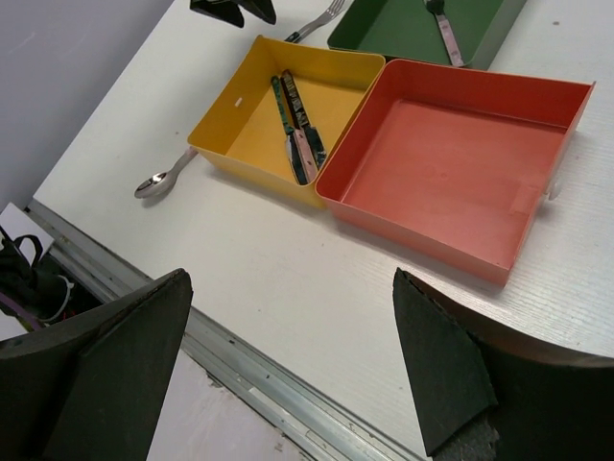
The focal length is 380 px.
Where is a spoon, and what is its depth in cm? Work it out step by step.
Location: (160, 182)
Edge pixels: (140, 198), (193, 158)
Apparent span = sqrt((193 - 140)^2 + (198 - 158)^2) = 66 px
Real span: about 9.7 cm
Depth = focal length * real span / apparent span = 380 * 9.7 / 66 = 55.8 cm
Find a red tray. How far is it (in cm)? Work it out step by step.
Location: (444, 162)
Edge pixels: (408, 246), (481, 71)
Apparent span = sqrt((481 - 408)^2 + (246 - 71)^2) = 190 px
Real span: about 18.8 cm
Depth = focal length * real span / apparent span = 380 * 18.8 / 190 = 37.6 cm
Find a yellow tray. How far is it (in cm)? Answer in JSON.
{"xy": [240, 136], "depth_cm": 54.1}
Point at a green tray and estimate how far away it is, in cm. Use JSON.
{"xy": [393, 29], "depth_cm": 51.0}
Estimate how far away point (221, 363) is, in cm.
42.1
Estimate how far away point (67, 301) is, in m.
0.518
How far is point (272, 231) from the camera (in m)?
0.459
